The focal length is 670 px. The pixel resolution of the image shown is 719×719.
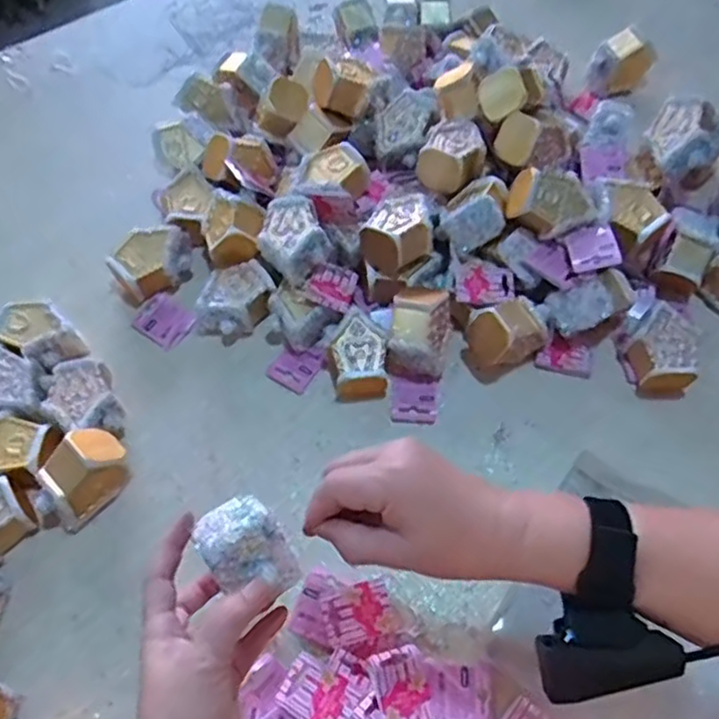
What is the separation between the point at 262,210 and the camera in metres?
0.723

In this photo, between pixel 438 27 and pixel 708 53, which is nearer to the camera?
pixel 438 27

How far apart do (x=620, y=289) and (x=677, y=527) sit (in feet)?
1.246

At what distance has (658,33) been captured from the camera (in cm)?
100.7

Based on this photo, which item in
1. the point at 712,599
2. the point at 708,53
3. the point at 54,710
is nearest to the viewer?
the point at 712,599

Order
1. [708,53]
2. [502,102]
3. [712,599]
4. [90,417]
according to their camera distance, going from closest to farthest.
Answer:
[712,599] → [90,417] → [502,102] → [708,53]

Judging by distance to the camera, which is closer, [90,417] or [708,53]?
[90,417]

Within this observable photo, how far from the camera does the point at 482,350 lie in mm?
678

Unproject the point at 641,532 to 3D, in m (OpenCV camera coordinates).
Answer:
(0.154, 0.095, 0.368)

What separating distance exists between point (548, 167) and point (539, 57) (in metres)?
0.234

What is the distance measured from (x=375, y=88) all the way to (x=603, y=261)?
329 mm

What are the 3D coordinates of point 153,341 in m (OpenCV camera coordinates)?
(-0.218, -0.019, 0.713)

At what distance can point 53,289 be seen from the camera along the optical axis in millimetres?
758

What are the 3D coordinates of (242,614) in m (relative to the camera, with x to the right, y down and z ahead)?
(-0.065, 0.141, 0.374)

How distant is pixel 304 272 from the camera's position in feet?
2.288

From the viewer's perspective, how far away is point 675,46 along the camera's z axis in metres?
0.996

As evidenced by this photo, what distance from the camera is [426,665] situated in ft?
1.848

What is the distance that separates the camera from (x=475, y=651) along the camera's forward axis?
0.580 metres

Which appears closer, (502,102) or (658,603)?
(658,603)

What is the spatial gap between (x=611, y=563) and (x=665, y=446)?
35.0cm

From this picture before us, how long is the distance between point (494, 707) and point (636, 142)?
2.072 ft

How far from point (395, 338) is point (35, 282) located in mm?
420

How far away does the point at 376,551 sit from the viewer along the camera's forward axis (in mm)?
362
